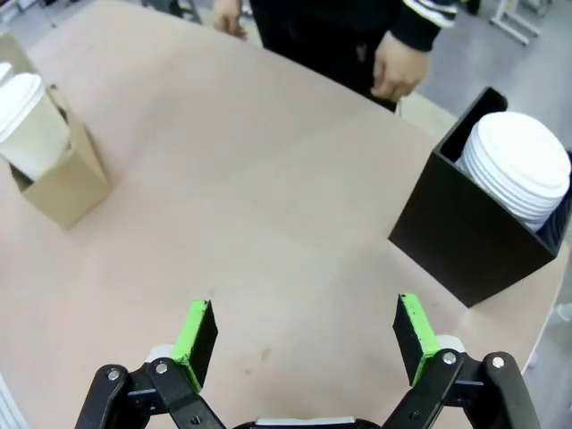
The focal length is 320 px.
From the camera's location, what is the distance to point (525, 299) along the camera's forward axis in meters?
0.277

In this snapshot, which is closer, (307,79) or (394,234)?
(394,234)

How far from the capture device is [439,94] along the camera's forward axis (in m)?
1.631

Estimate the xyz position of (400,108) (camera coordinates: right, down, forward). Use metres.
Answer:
(0.606, -0.598, 1.582)

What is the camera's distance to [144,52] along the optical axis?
50.1 cm

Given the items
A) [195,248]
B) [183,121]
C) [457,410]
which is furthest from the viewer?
[183,121]

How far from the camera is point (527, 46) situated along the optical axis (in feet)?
6.280

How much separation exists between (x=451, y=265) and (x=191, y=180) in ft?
0.949

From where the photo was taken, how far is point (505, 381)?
0.077 meters

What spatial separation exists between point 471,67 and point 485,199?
7.090 feet

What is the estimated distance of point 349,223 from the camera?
0.329 m

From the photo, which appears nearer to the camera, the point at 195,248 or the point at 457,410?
the point at 457,410

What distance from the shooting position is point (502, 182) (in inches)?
7.15

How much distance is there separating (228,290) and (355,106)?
27.7 centimetres

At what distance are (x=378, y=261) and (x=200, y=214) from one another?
7.58 inches

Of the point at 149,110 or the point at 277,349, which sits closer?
the point at 277,349

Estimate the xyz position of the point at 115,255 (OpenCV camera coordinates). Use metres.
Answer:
(-0.192, 0.038, 0.330)

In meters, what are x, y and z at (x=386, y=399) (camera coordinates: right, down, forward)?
(0.090, 0.159, 0.252)

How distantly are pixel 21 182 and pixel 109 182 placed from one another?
0.120 meters

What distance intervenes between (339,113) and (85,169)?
1.031 feet

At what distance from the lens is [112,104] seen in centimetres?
44.3

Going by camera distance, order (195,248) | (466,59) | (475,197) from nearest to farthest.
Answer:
(475,197)
(195,248)
(466,59)

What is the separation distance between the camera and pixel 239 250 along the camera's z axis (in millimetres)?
324
